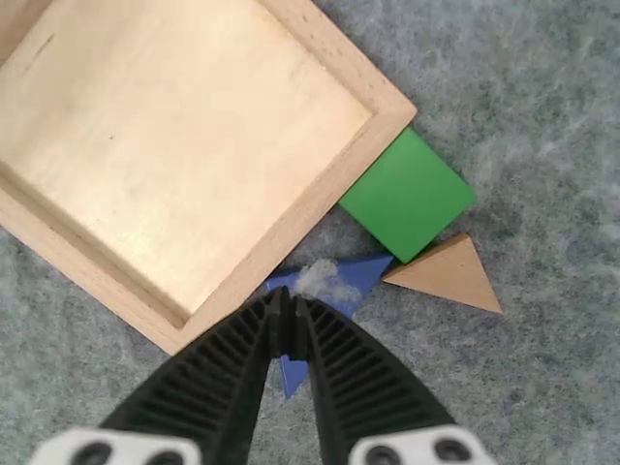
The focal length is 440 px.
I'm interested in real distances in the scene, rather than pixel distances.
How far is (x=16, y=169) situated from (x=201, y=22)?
0.276 ft

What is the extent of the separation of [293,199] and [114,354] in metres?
0.092

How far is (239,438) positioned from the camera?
0.300ft

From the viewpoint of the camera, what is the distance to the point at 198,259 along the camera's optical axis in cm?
16.2

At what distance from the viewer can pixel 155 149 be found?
0.157m

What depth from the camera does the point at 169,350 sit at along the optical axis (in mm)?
166

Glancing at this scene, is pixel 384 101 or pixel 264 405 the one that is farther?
pixel 264 405

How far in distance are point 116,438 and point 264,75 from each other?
0.121 meters

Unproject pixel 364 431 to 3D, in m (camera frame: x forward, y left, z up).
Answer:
(0.081, -0.008, -0.037)

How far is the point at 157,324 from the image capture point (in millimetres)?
162

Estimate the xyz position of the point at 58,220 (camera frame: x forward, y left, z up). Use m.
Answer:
(0.161, 0.095, 0.005)

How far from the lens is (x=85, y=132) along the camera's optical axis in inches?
6.10

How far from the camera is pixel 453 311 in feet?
0.575

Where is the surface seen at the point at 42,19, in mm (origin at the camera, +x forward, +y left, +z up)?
(148, 95, 73)

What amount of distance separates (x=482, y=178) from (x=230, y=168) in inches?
3.68

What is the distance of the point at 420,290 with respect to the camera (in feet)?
0.538

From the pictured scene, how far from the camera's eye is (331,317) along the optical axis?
119mm

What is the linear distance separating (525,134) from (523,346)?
0.276 feet

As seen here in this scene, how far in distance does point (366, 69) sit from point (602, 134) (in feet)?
0.300
